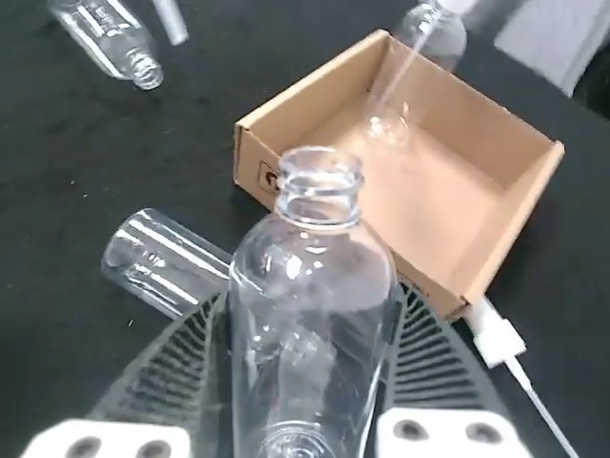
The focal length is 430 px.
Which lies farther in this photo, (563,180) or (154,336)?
(563,180)

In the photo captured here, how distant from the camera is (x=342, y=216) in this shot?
0.10 m

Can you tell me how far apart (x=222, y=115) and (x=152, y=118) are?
0.150 feet

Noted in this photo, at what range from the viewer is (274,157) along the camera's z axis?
23.3 cm

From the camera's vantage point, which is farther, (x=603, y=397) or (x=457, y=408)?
(x=603, y=397)

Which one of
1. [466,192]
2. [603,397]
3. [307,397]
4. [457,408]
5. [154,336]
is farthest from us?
[466,192]

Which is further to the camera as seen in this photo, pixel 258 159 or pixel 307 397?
pixel 258 159

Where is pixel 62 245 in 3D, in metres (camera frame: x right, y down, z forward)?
(-0.125, 0.011, 0.230)

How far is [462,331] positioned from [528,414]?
54 millimetres

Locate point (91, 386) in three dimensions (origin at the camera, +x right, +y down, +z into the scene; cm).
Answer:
(-9.5, 7.5, 20.1)

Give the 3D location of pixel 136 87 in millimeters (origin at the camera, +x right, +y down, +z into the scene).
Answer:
(-109, -92, 292)

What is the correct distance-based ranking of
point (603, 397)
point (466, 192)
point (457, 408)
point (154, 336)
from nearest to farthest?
point (457, 408) < point (154, 336) < point (603, 397) < point (466, 192)

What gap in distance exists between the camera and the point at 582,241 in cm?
30.9

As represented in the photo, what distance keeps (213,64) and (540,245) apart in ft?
0.87

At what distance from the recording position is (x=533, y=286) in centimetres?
28.0

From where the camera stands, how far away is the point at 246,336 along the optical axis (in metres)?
0.11

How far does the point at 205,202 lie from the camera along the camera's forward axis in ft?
0.85

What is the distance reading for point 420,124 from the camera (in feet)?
1.09

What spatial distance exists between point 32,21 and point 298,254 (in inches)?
12.21

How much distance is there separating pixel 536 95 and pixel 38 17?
40.4 centimetres

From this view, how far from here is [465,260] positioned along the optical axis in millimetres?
264

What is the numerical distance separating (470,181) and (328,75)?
129 mm

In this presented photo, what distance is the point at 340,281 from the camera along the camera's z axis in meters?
0.10
